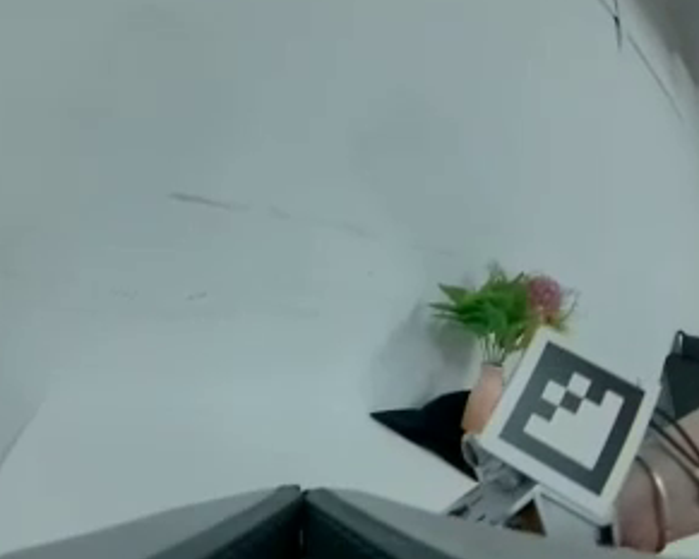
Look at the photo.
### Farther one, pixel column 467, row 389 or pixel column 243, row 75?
Pixel column 467, row 389

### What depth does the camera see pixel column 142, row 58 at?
0.402 m

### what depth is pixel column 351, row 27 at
0.553 m

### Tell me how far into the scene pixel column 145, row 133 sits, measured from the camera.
0.415 m

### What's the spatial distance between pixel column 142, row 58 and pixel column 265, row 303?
0.383 m

